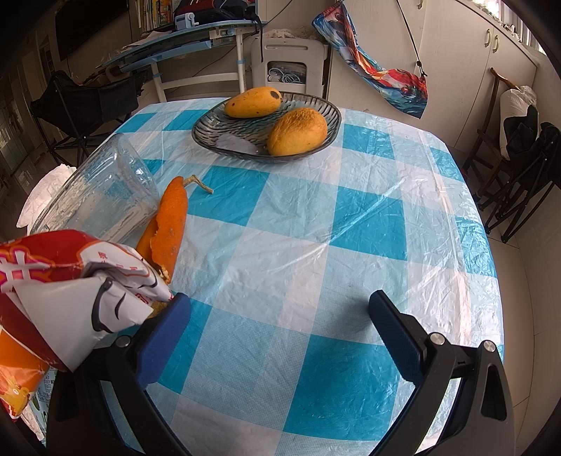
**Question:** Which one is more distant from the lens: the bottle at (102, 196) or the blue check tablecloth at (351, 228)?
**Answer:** blue check tablecloth

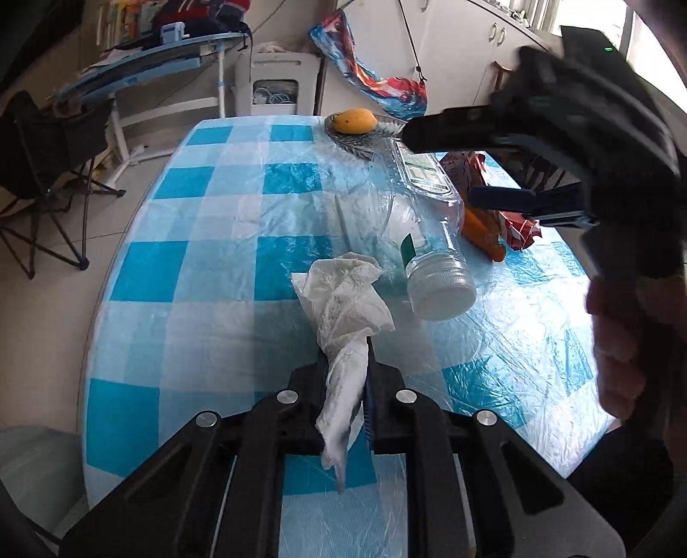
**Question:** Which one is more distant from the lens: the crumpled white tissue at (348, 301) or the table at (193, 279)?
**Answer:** table

